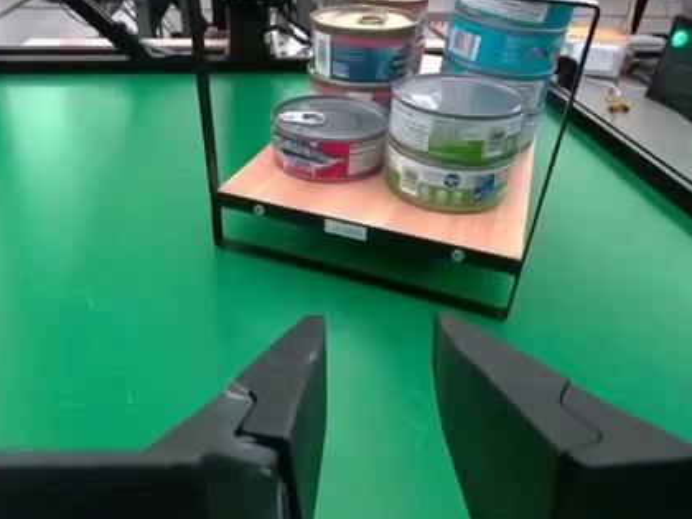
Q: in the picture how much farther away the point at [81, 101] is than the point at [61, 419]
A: 34.6 centimetres
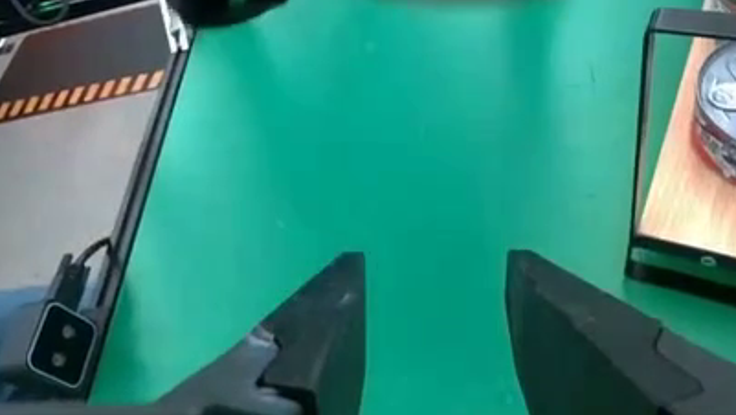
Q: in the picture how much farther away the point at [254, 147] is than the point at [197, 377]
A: 41.0 centimetres
